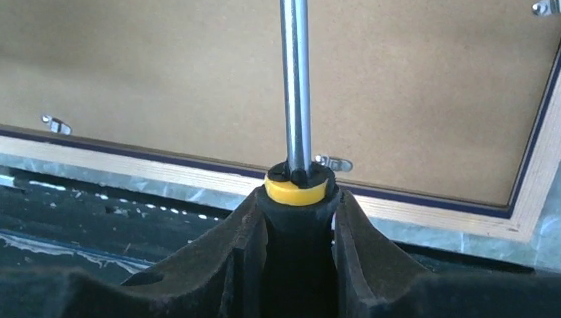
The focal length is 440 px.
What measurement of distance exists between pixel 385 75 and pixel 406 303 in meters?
0.211

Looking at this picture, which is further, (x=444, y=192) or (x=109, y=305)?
(x=444, y=192)

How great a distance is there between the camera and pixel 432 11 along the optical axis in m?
0.213

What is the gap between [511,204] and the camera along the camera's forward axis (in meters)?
0.254

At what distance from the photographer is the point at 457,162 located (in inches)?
9.84

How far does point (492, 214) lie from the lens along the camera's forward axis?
0.851 feet

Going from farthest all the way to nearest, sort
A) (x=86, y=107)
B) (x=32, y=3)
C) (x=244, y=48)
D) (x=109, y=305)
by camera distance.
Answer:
(x=86, y=107)
(x=32, y=3)
(x=244, y=48)
(x=109, y=305)

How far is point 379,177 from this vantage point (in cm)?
27.0

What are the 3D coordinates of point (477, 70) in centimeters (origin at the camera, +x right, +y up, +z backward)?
(10.5, 4.7, -22.1)

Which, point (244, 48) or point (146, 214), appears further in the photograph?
point (146, 214)

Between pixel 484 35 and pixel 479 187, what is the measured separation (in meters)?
0.093

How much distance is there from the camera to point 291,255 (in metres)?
0.118

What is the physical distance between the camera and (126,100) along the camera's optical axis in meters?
0.294

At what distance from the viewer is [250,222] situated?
10.8 cm

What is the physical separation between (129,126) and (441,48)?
20.8 cm

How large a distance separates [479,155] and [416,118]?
44mm

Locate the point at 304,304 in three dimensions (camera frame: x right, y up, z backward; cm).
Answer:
(0.7, -4.0, -12.1)

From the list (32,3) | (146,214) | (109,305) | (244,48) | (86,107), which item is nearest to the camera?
(109,305)

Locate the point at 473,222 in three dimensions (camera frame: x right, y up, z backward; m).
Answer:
(0.123, -0.040, -0.266)

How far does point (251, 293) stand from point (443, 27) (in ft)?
0.584

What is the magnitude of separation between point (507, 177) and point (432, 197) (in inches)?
1.81

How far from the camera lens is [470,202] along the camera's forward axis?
0.860ft

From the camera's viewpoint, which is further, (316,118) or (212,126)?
(212,126)
